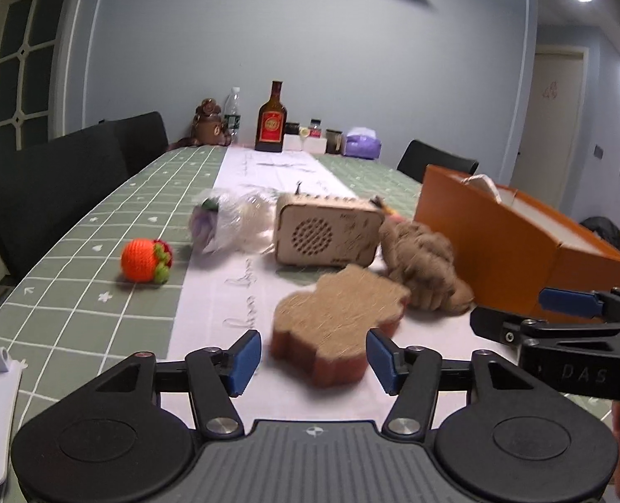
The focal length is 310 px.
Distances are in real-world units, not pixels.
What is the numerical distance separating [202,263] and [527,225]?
12.99 inches

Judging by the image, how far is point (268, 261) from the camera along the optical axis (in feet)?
1.114

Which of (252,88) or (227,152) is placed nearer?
(227,152)

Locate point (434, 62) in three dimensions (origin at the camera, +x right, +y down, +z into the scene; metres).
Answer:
(0.545, -0.842, 1.105)

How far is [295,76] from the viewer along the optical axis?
1053 millimetres

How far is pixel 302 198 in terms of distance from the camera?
0.319 m

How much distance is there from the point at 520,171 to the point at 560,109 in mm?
737

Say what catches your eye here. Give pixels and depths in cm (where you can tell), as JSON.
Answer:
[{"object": "brown sponge", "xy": [336, 321], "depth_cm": 21.1}, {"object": "clear bag", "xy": [229, 224]}, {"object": "orange crocheted ball", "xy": [145, 260], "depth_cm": 24.8}]

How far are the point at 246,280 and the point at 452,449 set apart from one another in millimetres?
267

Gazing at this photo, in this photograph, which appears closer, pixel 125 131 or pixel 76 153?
pixel 76 153

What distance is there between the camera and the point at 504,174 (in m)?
1.427

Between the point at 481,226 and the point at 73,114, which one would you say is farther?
the point at 73,114

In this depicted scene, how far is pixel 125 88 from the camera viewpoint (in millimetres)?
921

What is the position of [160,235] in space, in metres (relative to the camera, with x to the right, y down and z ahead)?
(-0.186, -0.021, 0.355)

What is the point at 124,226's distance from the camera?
1.194 feet

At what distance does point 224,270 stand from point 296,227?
0.278 ft

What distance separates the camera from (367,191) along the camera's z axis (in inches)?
27.51

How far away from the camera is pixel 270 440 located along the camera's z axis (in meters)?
0.054
